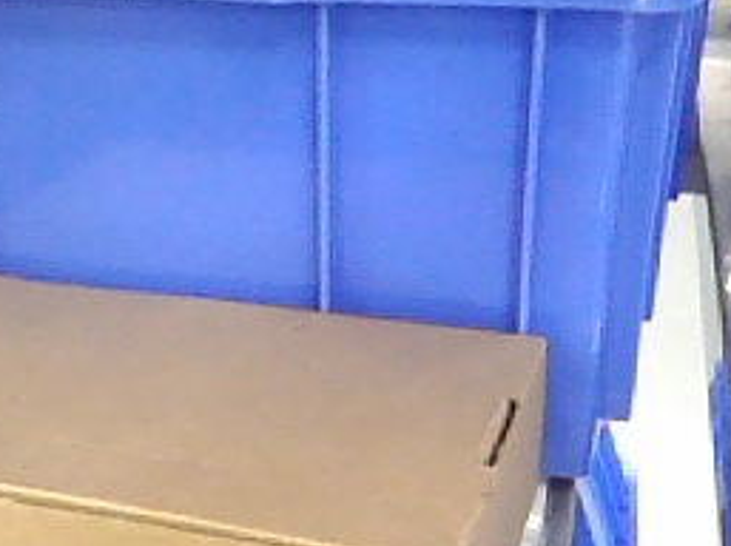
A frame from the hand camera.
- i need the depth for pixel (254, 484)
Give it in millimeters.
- The camera is 349 millimeters from pixel (254, 484).
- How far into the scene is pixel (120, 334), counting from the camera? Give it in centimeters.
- 45 centimeters from the camera.
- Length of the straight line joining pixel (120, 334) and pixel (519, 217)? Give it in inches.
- Approximately 5 inches.
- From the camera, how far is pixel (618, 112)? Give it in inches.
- Somewhere near 17 inches.
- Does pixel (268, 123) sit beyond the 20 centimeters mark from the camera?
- yes
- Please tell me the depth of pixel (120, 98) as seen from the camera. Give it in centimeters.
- I'd say 46 centimeters.
